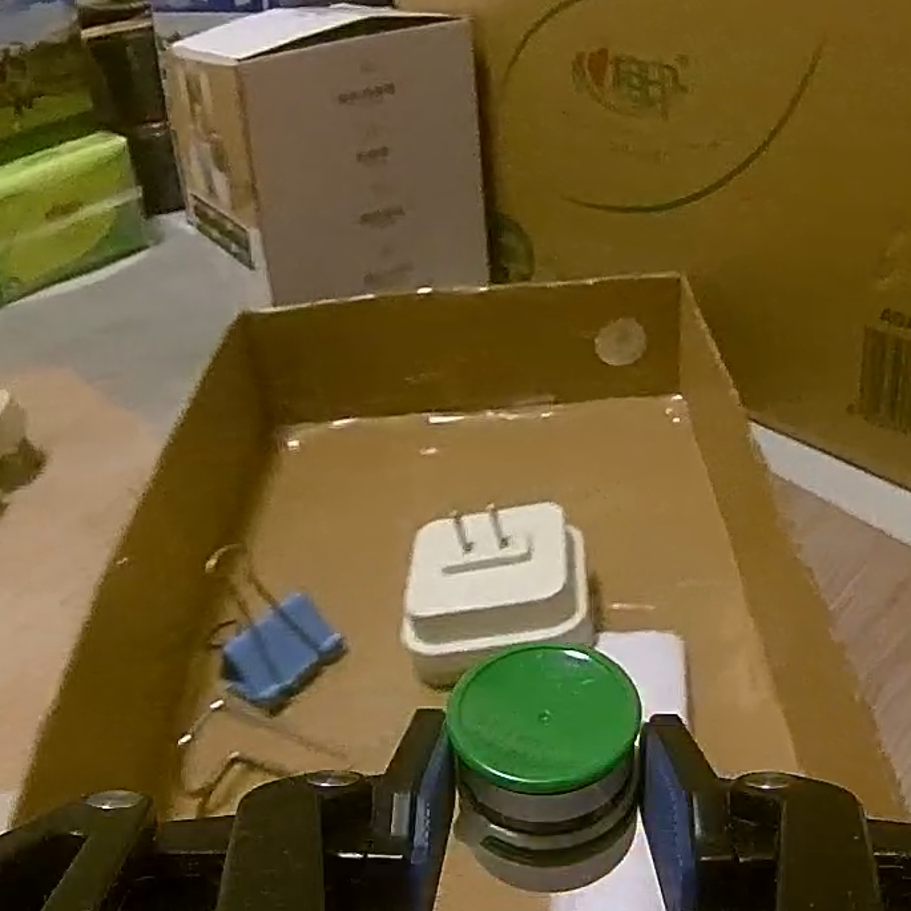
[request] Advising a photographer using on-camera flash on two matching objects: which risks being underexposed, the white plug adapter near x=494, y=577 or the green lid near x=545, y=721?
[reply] The white plug adapter
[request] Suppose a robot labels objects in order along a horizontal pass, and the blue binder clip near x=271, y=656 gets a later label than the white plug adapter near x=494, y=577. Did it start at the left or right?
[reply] Right
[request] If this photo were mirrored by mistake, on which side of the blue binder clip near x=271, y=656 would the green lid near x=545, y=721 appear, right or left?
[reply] Left
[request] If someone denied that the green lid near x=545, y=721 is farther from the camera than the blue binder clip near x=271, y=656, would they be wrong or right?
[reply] Right
